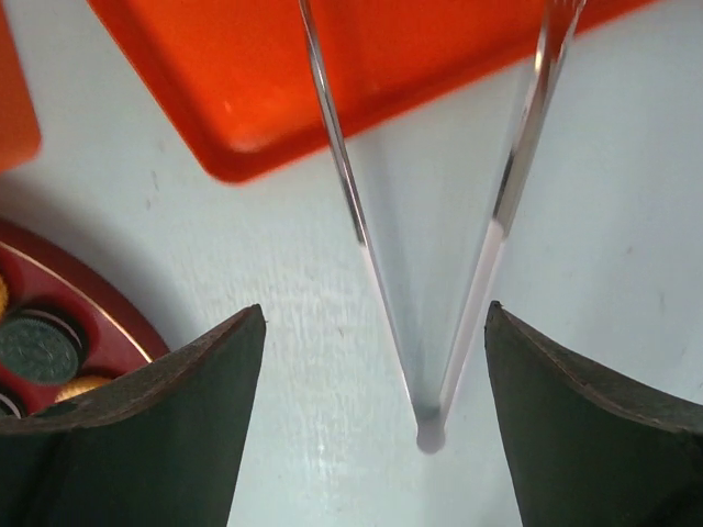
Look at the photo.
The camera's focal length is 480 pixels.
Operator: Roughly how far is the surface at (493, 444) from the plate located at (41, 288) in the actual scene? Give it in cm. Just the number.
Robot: 28.1
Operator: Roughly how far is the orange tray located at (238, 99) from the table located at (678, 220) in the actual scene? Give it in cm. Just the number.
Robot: 22.2
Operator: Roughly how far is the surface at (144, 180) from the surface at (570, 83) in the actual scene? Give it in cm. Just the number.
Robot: 20.3
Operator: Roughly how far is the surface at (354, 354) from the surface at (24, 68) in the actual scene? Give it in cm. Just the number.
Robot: 20.9
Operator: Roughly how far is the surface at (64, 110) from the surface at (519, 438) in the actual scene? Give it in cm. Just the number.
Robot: 23.1
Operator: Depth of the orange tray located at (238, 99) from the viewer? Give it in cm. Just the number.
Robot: 21.4
